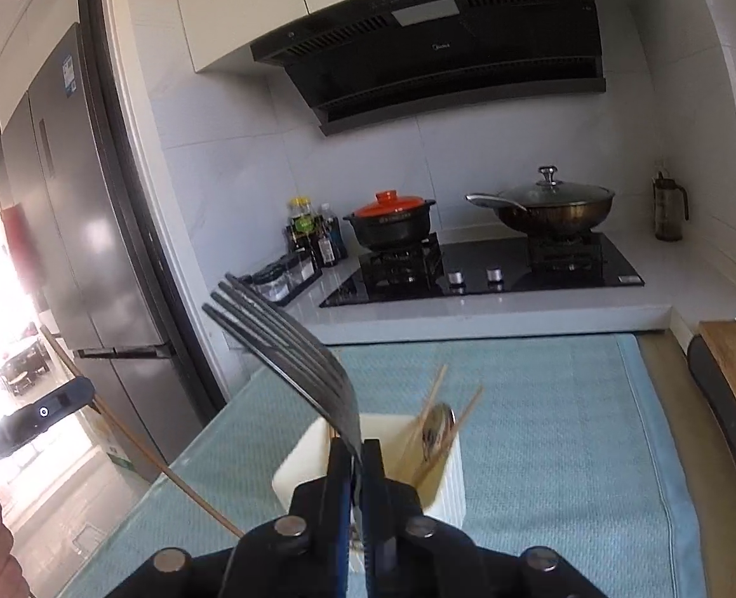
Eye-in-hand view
Prompt: I'd like to know the distance between the spot at pixel (176, 317) and the spot at pixel (434, 146). [cm] Just the number.
Response: 90.6

Prompt: Let me check the distance from the spot at pixel (223, 433) to the spot at pixel (234, 435). [cm] Just the number.
Response: 3.1

Prompt: How far back from the lens is the spot at pixel (223, 433)? [cm] Just the number.
Response: 64.0

